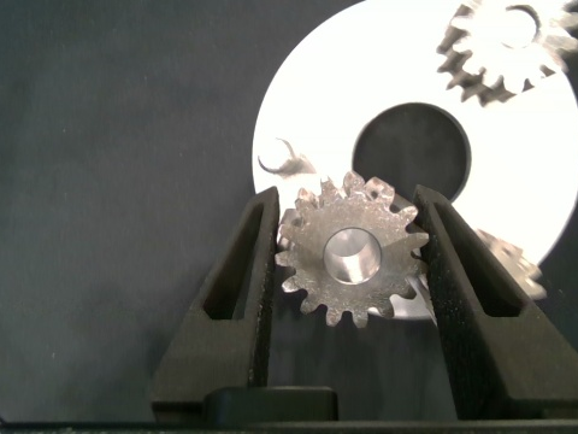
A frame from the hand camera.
1. Of point (556, 182) and point (378, 400), which sits deeper in the scene? Tell me briefly.
Probably point (378, 400).
2. For this photo, is point (508, 351) or the round plate near (316, 98) closer to the camera? Tell me briefly.
Point (508, 351) is closer to the camera.
3. When you look at this photo, can you tell me which of the two, point (334, 212) or point (89, 92), is positioned farther away from the camera that took it? Tell me briefly.
Point (89, 92) sits farther back.
4. The round plate near (316, 98) is how far from point (164, 117)? Roughly is fine. Tell me briefly.
Roughly 7 cm.
5. Depth reading at point (164, 117)? Roughly is fine. Tell me briefly.
I'd estimate 19 cm.
6. How much distance separates the camera from point (81, 304)? Roughly is fine. Tell me briefly.
Depth: 21 cm.
7. Please estimate how far point (81, 304) lies from point (89, 92). Roughly is fine. Tell me briefly.
Best guess: 11 cm.
8. What is the direct line distance between point (556, 182) and point (378, 400)? Roughly is fine. Tell me briefly.
approx 13 cm
